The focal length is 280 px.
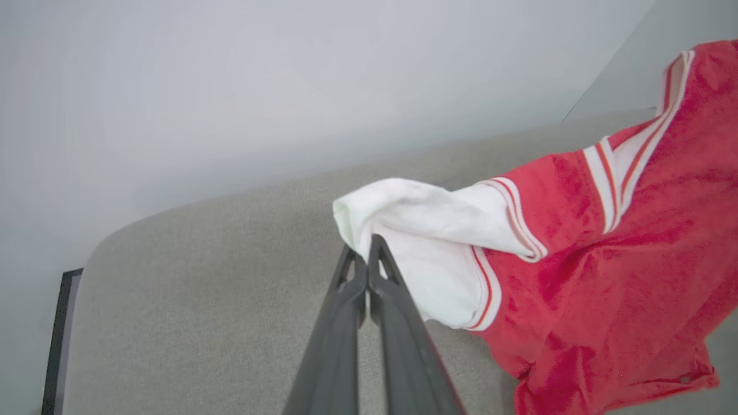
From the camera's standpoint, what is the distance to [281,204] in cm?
41.5

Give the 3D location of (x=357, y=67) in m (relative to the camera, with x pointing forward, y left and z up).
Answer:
(0.411, 0.016, 0.196)

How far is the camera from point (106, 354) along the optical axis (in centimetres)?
32.6

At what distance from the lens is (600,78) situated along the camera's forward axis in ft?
1.928

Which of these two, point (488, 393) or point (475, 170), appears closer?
point (488, 393)

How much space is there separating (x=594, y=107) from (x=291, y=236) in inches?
29.53

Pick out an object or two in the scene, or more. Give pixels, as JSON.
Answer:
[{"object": "dark strip", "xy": [58, 340]}]

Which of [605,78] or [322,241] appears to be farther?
[605,78]

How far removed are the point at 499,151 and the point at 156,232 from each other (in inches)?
21.61

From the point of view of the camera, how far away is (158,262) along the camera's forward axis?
37.9 cm

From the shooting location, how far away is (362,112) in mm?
481

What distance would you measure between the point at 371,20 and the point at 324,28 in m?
0.063

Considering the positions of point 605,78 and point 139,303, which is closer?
point 139,303

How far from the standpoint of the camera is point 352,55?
39.4cm

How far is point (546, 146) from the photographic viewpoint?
481 millimetres

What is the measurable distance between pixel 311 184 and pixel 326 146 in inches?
4.51

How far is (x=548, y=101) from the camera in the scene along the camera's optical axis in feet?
1.981

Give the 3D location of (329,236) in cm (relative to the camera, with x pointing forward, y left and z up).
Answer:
(38.6, 5.4, -4.9)
